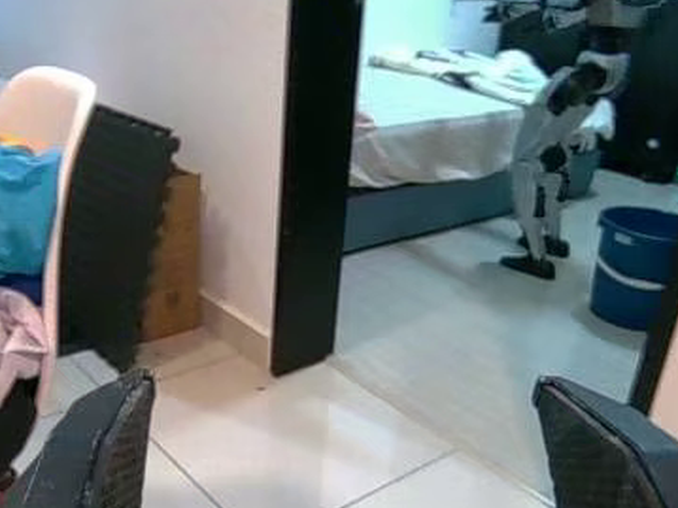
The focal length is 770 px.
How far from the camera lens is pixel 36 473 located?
79 mm

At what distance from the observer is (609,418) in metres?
0.09

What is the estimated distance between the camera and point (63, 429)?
3.41 inches

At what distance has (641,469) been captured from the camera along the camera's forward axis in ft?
0.27

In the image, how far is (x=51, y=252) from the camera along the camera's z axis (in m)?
0.70

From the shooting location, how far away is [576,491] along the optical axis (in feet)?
0.31

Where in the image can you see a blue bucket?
[639,261]

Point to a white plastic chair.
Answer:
(51,138)
